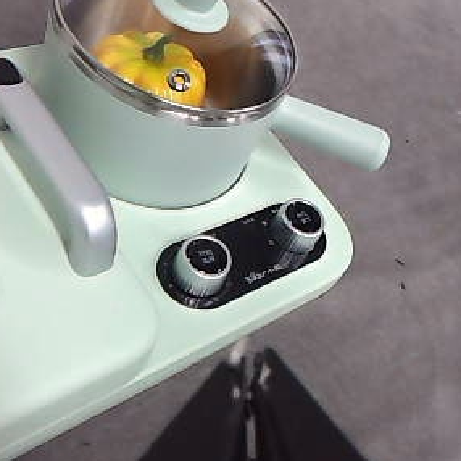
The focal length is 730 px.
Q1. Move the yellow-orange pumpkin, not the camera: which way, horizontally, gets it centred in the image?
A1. right

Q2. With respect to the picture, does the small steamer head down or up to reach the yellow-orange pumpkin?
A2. up

